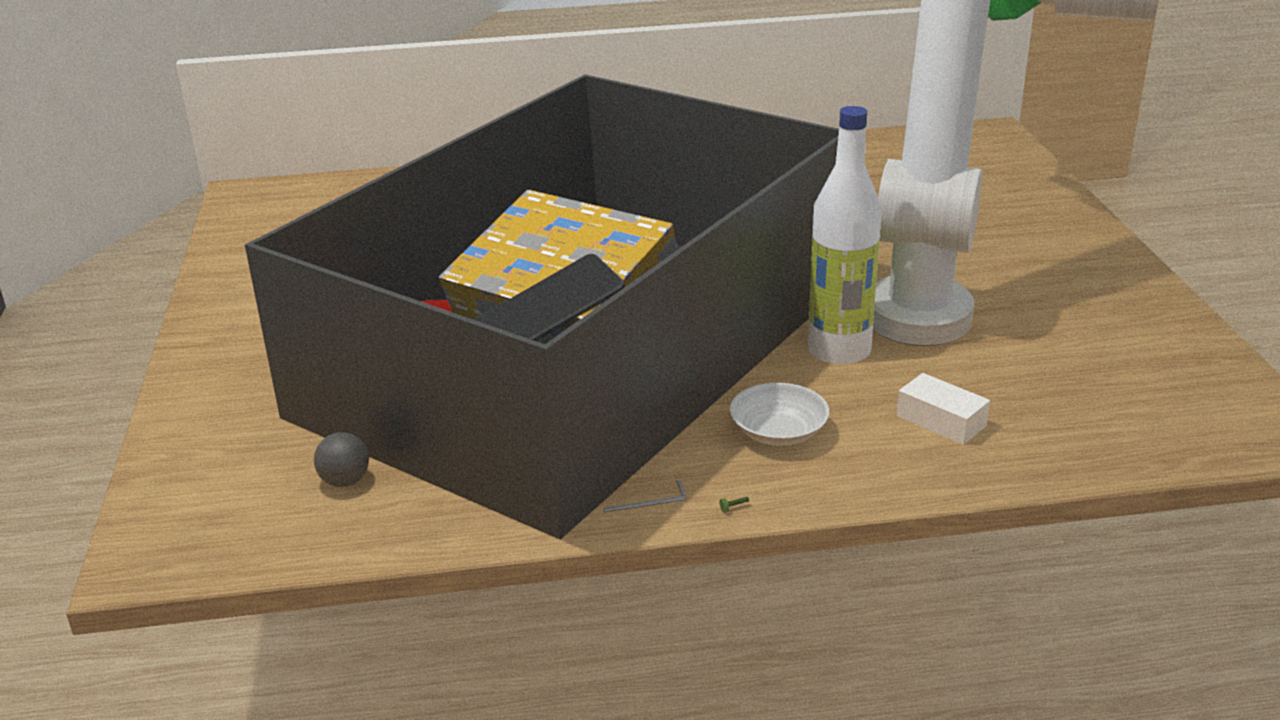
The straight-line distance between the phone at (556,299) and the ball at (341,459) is 0.3 meters.
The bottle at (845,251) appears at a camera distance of 1.5 meters.
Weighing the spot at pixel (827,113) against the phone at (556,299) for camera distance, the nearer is the phone at (556,299).
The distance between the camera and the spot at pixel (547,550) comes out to 1.3 meters.
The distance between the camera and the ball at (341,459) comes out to 1.4 meters.
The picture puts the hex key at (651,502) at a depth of 1.4 meters.
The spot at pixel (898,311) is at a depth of 1.6 meters.
